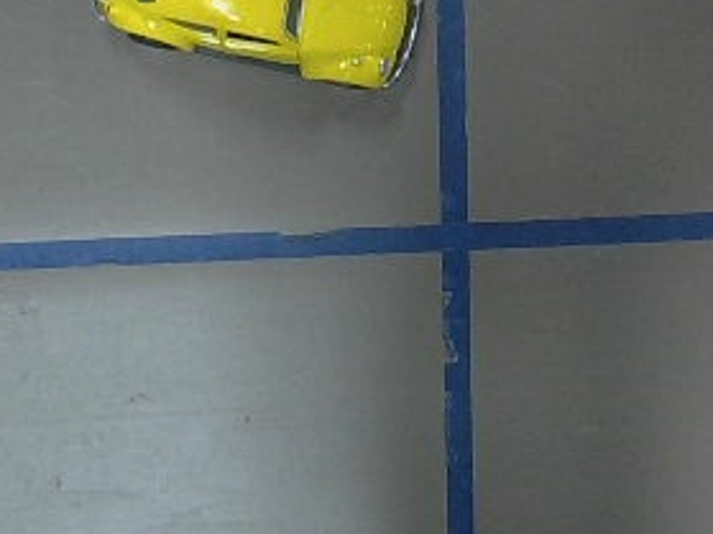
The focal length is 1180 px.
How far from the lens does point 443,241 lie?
0.441 m

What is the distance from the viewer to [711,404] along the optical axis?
44.8 cm

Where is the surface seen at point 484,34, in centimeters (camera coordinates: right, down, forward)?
(4.5, -8.3, 43.7)

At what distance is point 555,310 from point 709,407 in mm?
69

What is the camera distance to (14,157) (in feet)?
1.424

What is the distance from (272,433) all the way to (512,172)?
13.1 cm

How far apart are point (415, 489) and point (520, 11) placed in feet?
0.587

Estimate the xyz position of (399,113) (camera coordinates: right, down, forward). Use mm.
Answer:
(16, -55, 438)

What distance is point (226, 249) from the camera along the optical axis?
439 millimetres

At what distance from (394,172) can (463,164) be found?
2.5 cm

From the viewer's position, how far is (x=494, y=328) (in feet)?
1.455

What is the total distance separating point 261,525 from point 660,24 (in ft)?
0.768

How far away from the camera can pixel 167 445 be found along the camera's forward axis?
1.451ft

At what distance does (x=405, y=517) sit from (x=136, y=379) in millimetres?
115

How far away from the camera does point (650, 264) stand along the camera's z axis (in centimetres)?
44.4

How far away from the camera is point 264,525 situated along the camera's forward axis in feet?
1.461

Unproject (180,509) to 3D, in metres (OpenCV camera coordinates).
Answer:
(-0.067, 0.093, 0.444)

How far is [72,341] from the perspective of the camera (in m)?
0.439
